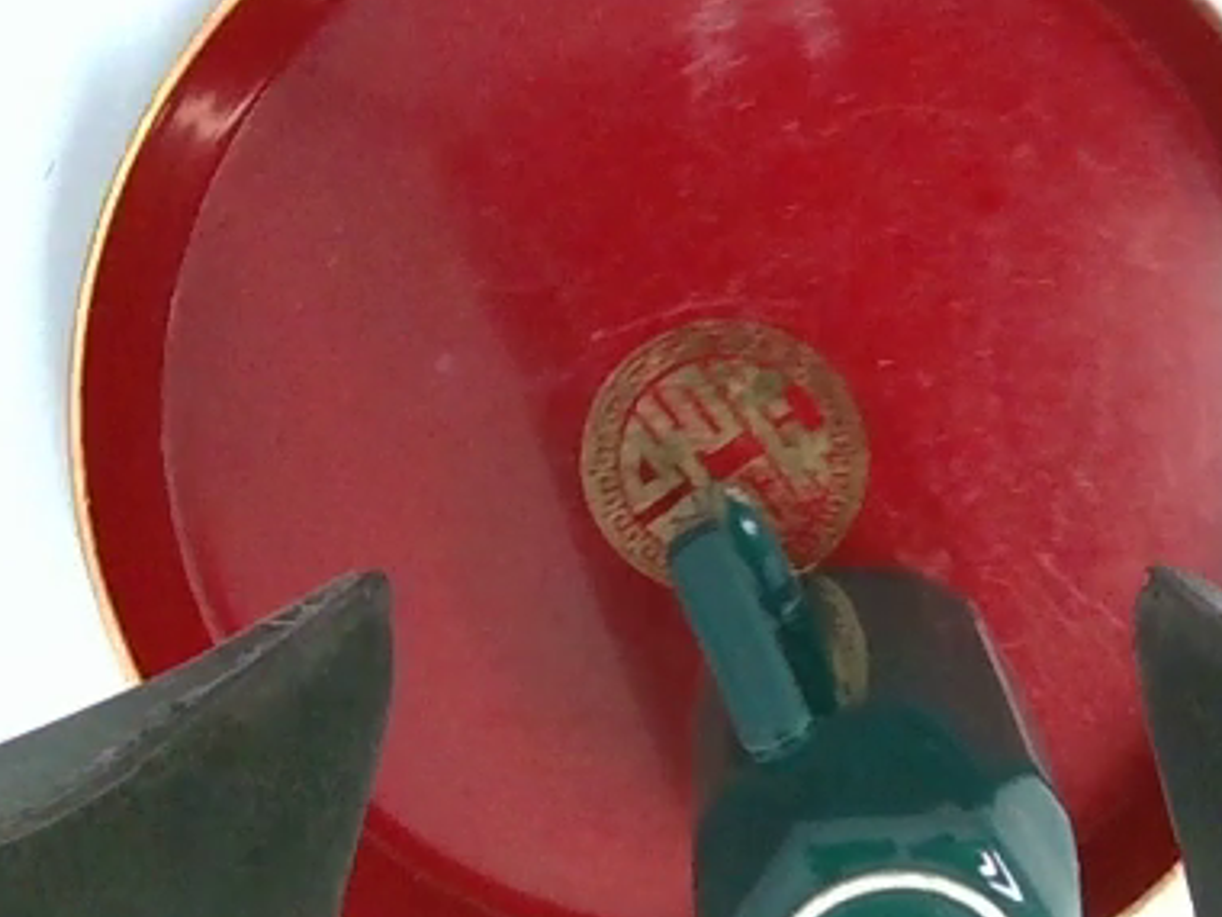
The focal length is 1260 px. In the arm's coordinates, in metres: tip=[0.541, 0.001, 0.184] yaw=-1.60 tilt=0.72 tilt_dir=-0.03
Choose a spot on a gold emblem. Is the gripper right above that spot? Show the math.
Gold emblem: pixel (721, 403)
Spot straight below the gripper: (776, 415)
Gap right in the picture ≈ -0.013 m
Gap up in the picture ≈ 0.004 m
Picture right, in the arm's axes = (cos(yaw), sin(yaw)) = (cos(-1.60), sin(-1.60)) = (-0.029, -1.000)
Picture up, in the arm's axes = (-sin(yaw), cos(yaw)) = (1.000, -0.029)
Move = gap right × picture right + gap up × picture up = -0.013 × (-0.029, -1.000) + 0.004 × (1.000, -0.029) = (0.004, 0.013) m
New position = tip + move = (0.541, 0.001) + (0.004, 0.013) = (0.545, 0.014) m
Length of the move = √(0.004² + 0.013²) = 0.014 m
Lined up (within 0.02 m)? 0.014 < 0.02, so yes
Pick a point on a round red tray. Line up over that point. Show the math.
Round red tray: pixel (673, 139)
Spot straight below the gripper: (776, 415)
Gap right in the picture ≈ -0.024 m
Gap up in the picture ≈ 0.067 m
Picture right, in the arm's axes = (cos(yaw), sin(yaw)) = (cos(-1.60), sin(-1.60)) = (-0.029, -1.000)
Picture up, in the arm's axes = (-sin(yaw), cos(yaw)) = (1.000, -0.029)
Move = gap right × picture right + gap up × picture up = -0.024 × (-0.029, -1.000) + 0.067 × (1.000, -0.029) = (0.068, 0.022) m
New position = tip + move = (0.541, 0.001) + (0.068, 0.022) = (0.609, 0.023) m
Length of the move = √(0.068² + 0.022²) = 0.071 m
Lined up already (within 0.02 m)? 0.071 ≥ 0.02, so no
